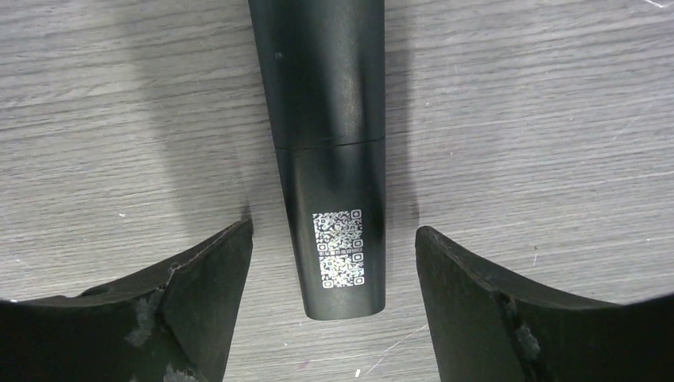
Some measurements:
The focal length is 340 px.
<question>How wide is the white QR-code label from the gripper's point of view? Round it.</question>
<answer>2 cm</answer>
<question>Along the viewing direction, how far away is the white QR-code label?
Options: 29 cm | 14 cm | 20 cm | 43 cm</question>
<answer>14 cm</answer>
